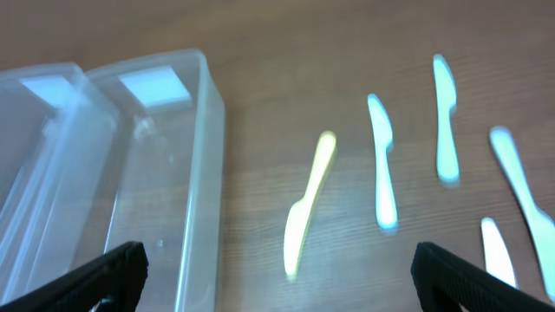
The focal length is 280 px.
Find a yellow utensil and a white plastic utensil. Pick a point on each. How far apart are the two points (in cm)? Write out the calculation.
Yellow utensil: pixel (301, 208), depth ≈ 33.8 cm
White plastic utensil: pixel (386, 208), depth ≈ 31.7 cm
Gap in the image plane ≈ 9.4 cm
Depth gap = 33.8 - 31.7 = 2.1 cm
Straight-line distance = √(gap in the image plane² + depth gap²) = √(9.4² + 2.1²) = 9.6 cm
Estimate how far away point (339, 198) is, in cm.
33.4
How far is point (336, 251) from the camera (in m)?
0.31
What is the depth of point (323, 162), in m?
0.36
